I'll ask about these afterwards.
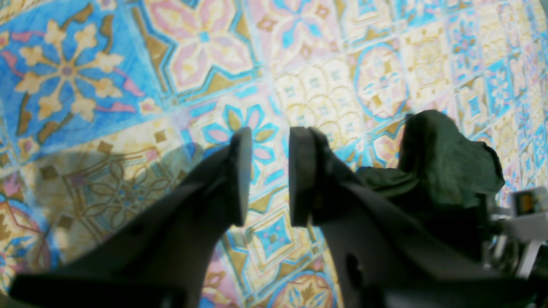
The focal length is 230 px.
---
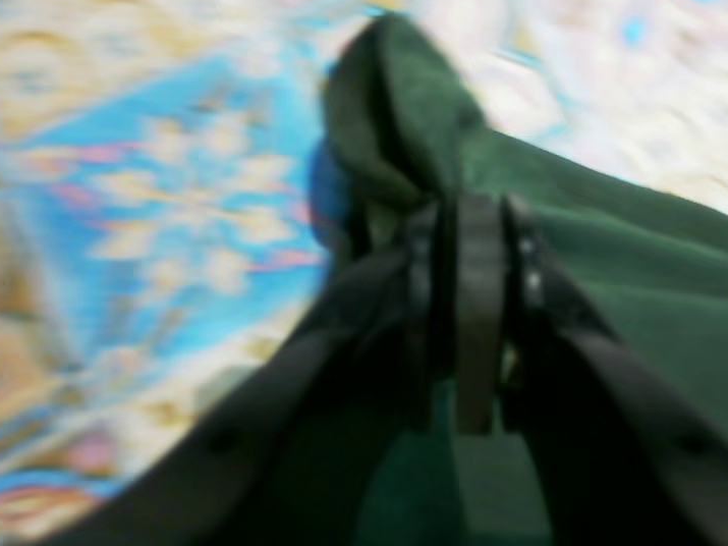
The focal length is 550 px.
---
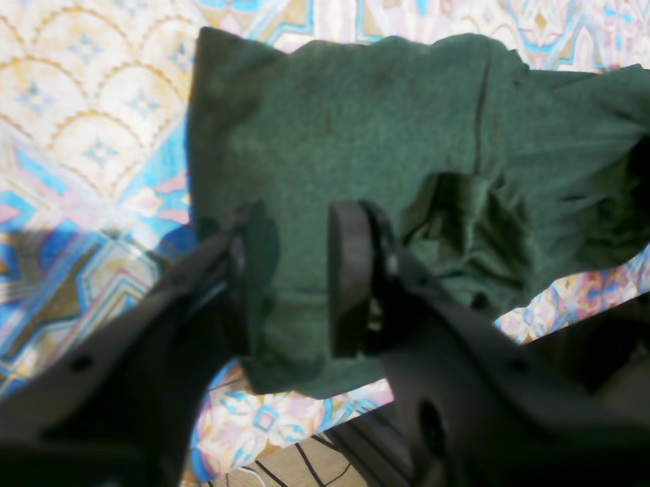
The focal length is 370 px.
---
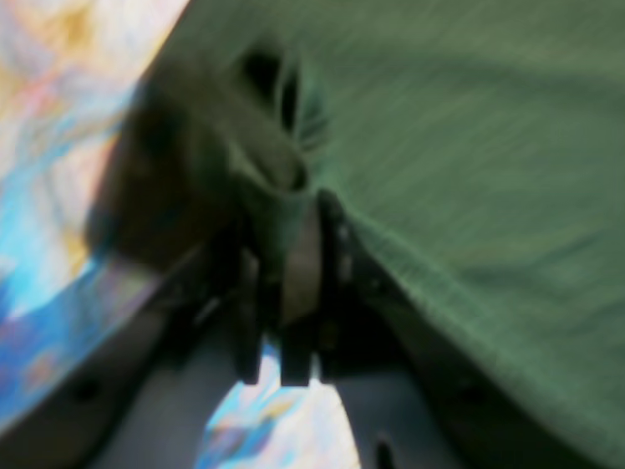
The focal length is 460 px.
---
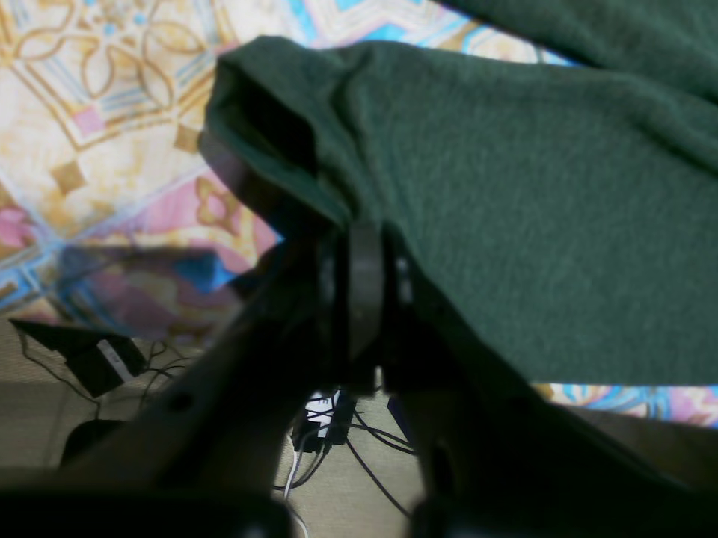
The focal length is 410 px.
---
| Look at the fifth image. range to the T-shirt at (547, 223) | 16 centimeters |
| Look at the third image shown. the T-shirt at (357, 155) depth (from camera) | 19 centimeters |
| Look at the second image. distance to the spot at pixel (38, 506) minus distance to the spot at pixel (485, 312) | 9 centimeters |
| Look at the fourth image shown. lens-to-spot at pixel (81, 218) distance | 16 centimeters |
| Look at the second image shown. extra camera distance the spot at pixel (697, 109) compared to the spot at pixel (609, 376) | 11 centimeters |
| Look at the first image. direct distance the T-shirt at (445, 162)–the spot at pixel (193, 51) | 30 centimeters |
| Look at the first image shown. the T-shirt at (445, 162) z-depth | 28 centimeters |
